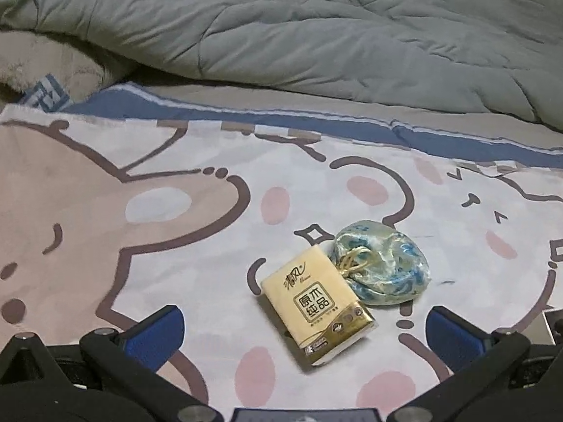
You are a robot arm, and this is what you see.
Q: What's the span of the small yellow box along its longest direction? Answer in centimetres. Number only.
A: 7.7
Q: will need to grip the small yellow box, how wide is it
Answer in centimetres. Number only.
A: 5.3
Q: What's nearer the camera in this picture, the bear-print blanket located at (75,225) or the small yellow box?
A: small yellow box
